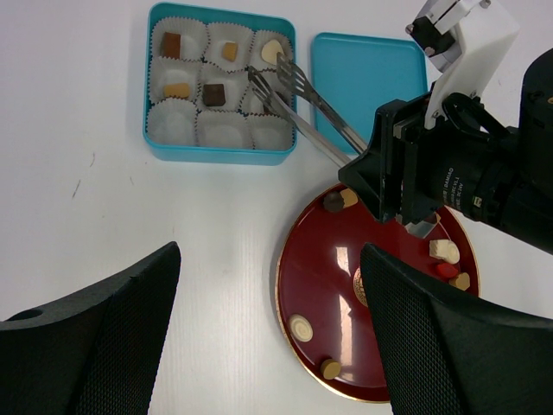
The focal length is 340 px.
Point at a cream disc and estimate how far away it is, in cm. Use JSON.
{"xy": [302, 327], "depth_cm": 43.5}
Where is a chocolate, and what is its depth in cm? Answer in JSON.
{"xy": [214, 94], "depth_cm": 44.5}
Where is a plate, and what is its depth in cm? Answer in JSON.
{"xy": [333, 276], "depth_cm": 46.4}
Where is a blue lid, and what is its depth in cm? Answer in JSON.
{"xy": [367, 73], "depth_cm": 51.7}
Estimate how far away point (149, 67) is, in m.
0.422
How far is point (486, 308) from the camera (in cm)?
7.9
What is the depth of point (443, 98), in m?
0.212
